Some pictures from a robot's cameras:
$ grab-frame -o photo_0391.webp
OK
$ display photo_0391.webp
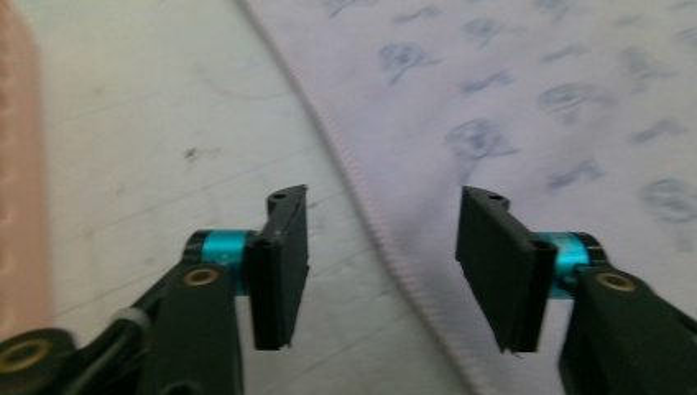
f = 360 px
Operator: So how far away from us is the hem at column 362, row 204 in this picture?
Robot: approx. 0.129m
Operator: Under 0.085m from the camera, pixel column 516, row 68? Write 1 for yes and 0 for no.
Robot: 0
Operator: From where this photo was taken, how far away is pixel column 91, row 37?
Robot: approx. 0.173m
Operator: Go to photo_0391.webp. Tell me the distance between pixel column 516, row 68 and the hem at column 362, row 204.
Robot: approx. 0.113m
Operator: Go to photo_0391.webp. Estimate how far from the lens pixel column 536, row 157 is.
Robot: approx. 0.145m
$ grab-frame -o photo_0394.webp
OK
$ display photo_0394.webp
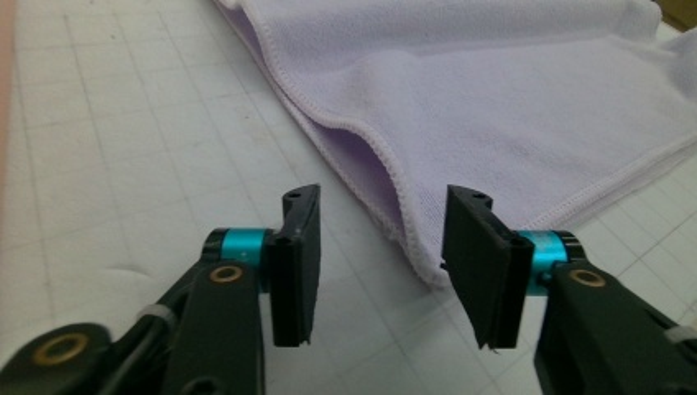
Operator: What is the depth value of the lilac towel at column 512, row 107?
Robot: approx. 0.199m
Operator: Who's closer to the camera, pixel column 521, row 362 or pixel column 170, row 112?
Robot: pixel column 521, row 362
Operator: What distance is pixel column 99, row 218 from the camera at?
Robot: approx. 0.109m
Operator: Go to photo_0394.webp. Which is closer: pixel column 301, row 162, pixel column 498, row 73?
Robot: pixel column 301, row 162
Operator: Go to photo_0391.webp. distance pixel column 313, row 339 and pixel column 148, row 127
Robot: approx. 0.107m
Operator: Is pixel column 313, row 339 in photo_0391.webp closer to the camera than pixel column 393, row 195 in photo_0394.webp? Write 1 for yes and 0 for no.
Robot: 1
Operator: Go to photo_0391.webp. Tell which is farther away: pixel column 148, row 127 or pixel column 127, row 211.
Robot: pixel column 148, row 127
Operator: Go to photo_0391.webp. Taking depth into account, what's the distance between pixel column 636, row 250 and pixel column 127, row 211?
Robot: approx. 0.178m
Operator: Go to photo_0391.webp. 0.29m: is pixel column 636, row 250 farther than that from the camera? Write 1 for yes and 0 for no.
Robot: 0
